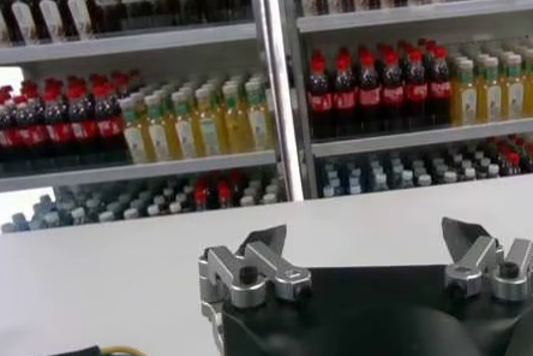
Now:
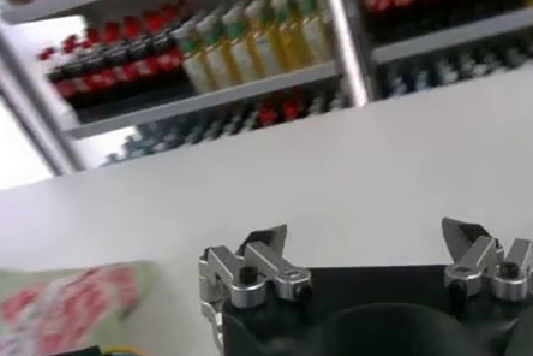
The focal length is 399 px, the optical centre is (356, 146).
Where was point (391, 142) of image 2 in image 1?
[311, 240]
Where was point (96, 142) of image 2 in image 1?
[3, 200]
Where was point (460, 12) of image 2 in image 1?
[394, 121]
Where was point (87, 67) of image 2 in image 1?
[15, 121]
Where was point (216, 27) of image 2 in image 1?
[164, 102]
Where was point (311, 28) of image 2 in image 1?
[257, 116]
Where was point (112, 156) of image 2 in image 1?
[19, 217]
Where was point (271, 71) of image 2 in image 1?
[212, 151]
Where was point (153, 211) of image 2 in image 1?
[58, 287]
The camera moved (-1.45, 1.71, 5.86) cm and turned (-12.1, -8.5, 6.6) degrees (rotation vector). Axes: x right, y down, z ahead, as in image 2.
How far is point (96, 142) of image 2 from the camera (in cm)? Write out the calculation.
Match in image 1: (3, 200)
Lens distortion: small
Corrected for the turn = (3, 200) rotated by (12.1, 8.5, -6.6) degrees = (104, 146)
Parallax in x = 104 − 96 = 8 px, too small to triangulate
Depth ≈ 200.3 cm
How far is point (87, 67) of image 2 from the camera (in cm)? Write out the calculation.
Match in image 1: (15, 121)
Lens distortion: small
Corrected for the turn = (15, 121) rotated by (12.1, 8.5, -6.6) degrees = (95, 75)
Parallax in x = 95 − 87 = 8 px, too small to triangulate
Depth ≈ 115.6 cm
